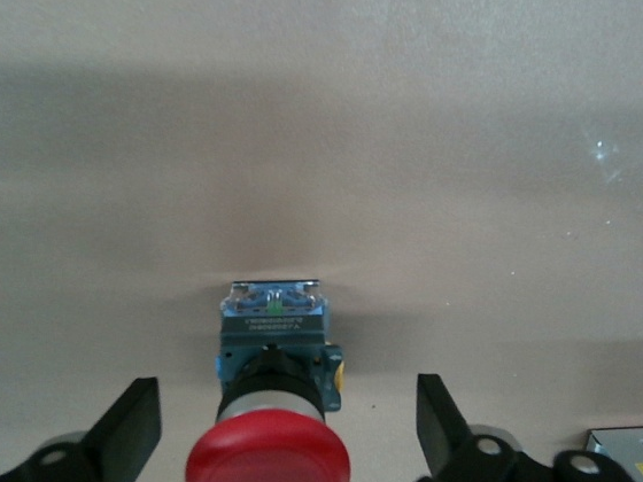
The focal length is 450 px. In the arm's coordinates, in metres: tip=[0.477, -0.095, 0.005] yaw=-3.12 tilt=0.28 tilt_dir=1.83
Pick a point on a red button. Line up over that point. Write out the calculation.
Red button: at (260, 449)
Going straight down, the gripper lands at: (289, 357)
Gap right in the image: about -0.006 m
Gap up in the image: about 0.033 m (measured in the arm's xy plane; from this camera angle, the point appears below the landing spot)
Image right, in the arm's axes = (cos(yaw), sin(yaw)) = (cos(-3.12), sin(-3.12)) = (-1.000, -0.022)
Image up, in the arm's axes = (-sin(yaw), cos(yaw)) = (0.022, -1.000)
Move = gap right * image right + gap up * image up = -0.006 * (-1.000, -0.022) + 0.033 * (0.022, -1.000) = (0.007, -0.033) m
Target = tip + move = (0.477, -0.095) + (0.007, -0.033) = (0.484, -0.128) m
Length of the move = sqrt(0.007^2 + (-0.033)^2) = 0.034 m
Lined up to begin with (within 0.02 m)? 0.034 >= 0.02, so no
